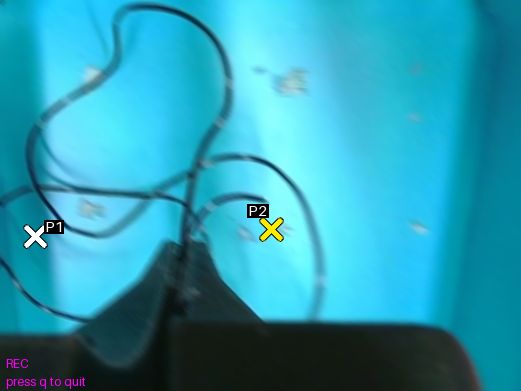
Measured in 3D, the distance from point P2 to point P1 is 3.7 inches.
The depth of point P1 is 7.3 inches.
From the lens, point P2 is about 7.8 inches away.
